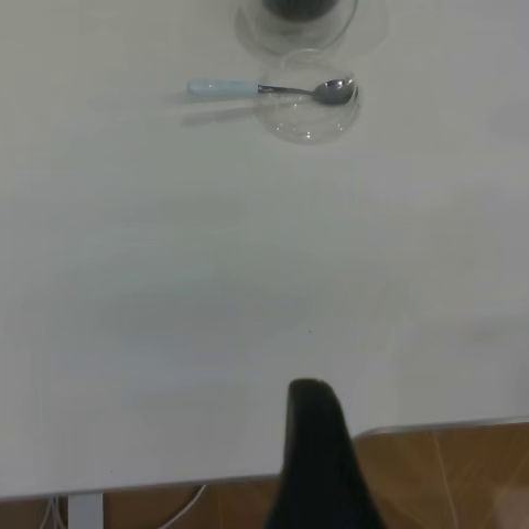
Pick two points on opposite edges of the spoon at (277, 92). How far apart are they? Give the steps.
Actual size ≈ 13.8 cm
Edges: (189, 92), (353, 92)
Size in the image = 353 - 189 = 164 px
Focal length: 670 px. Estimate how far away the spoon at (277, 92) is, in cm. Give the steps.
Distance from the camera = focal length * actual size / size in the image = 670 * 13.8 / 164 = 56.4 cm
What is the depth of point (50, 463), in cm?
45.3
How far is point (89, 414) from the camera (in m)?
0.466
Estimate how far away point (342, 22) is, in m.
0.592
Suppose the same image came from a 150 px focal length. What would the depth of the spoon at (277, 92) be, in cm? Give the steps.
Distance from the camera = focal length * actual size / size in the image = 150 * 13.8 / 164 = 12.6 cm
